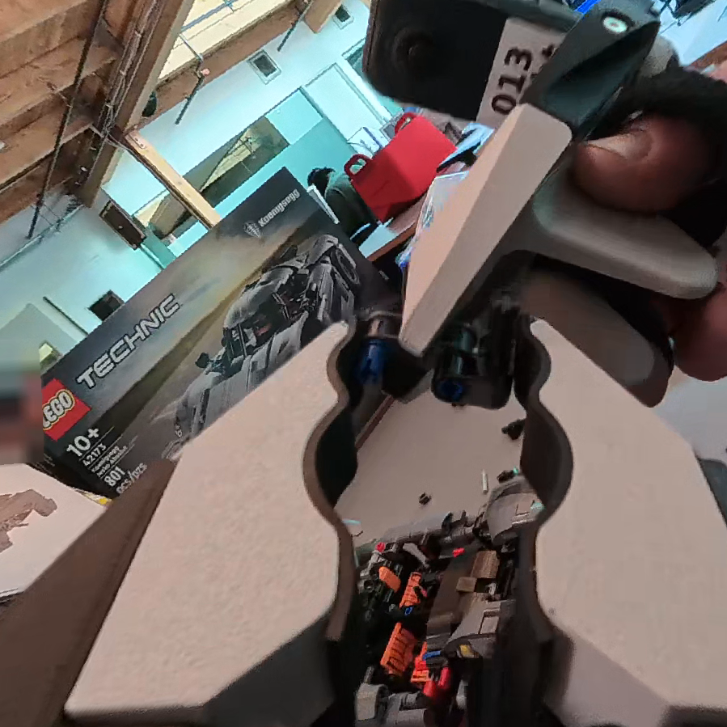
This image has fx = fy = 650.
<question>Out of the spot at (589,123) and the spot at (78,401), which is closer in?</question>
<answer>the spot at (589,123)</answer>
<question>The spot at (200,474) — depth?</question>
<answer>9.3 centimeters</answer>
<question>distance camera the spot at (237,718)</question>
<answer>6.4 centimeters</answer>
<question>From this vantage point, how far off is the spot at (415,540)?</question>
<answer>37.4 centimeters</answer>
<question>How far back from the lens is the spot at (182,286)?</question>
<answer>67.5 centimeters</answer>
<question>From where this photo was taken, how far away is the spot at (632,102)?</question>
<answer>15.1 centimeters</answer>
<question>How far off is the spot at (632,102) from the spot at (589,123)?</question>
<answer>1.3 centimeters</answer>
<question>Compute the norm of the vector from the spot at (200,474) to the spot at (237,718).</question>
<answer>3.6 centimeters</answer>
